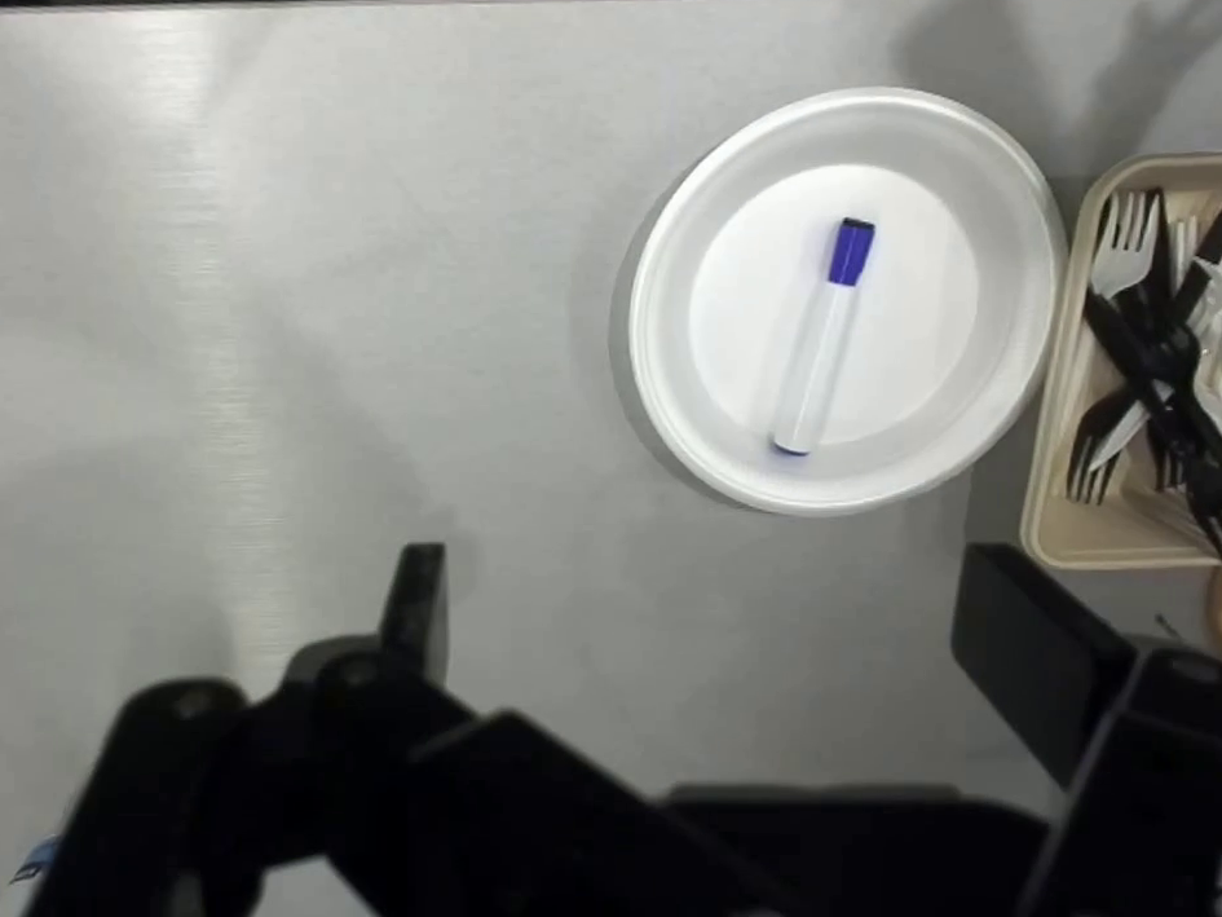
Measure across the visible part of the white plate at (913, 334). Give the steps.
True size ≈ 22.4 cm
Edges: (798, 515), (880, 88)
Size in the image = √((880 − 798)² + (515 − 88)²) = 435 px
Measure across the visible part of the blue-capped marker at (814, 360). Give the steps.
True size ≈ 13.1 cm
Edges: (791, 454), (851, 217)
Size in the image = √((851 − 791)² + (454 − 217)²) = 244 px
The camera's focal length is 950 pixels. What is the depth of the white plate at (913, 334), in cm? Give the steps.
Depth = focal length × true size / size in the image = 950 × 22.4 / 435 = 48.9 cm
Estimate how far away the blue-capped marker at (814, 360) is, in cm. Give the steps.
Depth = focal length × true size / size in the image = 950 × 13.1 / 244 = 51.0 cm
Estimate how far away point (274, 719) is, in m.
0.114
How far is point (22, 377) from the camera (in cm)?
53.2
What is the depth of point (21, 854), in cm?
66.4
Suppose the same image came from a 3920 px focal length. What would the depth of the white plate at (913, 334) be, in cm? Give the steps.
Depth = focal length × true size / size in the image = 3920 × 22.4 / 435 = 201.9 cm
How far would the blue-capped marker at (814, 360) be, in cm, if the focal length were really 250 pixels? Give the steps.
Depth = focal length × true size / size in the image = 250 × 13.1 / 244 = 13.4 cm
